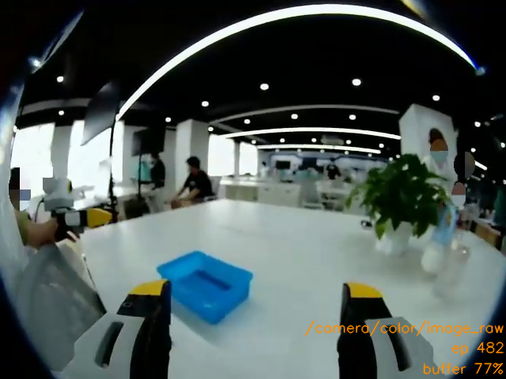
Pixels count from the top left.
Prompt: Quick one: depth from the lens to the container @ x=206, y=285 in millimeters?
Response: 314 millimetres

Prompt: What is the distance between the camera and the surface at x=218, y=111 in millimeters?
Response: 3482 millimetres

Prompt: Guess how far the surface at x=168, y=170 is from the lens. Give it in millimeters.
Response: 4121 millimetres

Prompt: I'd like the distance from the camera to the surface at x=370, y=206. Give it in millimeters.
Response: 449 millimetres

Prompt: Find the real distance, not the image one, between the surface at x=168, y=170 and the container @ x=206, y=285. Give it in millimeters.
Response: 4556 millimetres

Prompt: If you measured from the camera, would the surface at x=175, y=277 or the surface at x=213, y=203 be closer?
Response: The surface at x=175, y=277

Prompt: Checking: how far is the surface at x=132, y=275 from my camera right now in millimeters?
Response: 298 millimetres

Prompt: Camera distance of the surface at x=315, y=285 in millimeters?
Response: 324 millimetres

